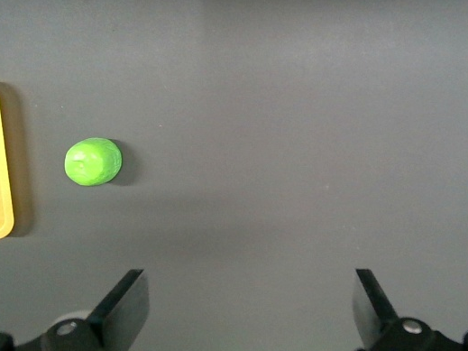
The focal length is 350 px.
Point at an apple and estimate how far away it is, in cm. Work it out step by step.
Pixel: (94, 161)
Edge pixels: (90, 138), (96, 185)
Apparent size = sqrt((96 - 90)**2 + (185 - 138)**2) = 47 px
True size ~ 7.4 cm
Depth = focal length * true size / apparent size = 350 * 7.4 / 47 = 55.1 cm
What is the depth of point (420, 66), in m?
0.550
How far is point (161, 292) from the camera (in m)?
0.628
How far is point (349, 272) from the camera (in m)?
0.614
